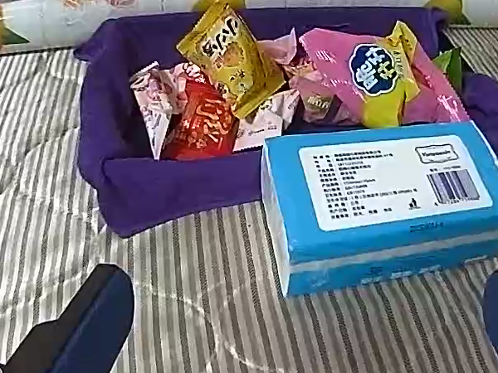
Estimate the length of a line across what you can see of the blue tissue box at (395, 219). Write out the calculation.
Real span ≈ 9.7 cm
Edge pixels: (381, 129), (404, 275)
Span in the image = √((404 − 381)² + (275 − 129)²) = 148 px
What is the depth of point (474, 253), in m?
0.326
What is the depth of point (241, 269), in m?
0.321
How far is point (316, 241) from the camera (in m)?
0.276
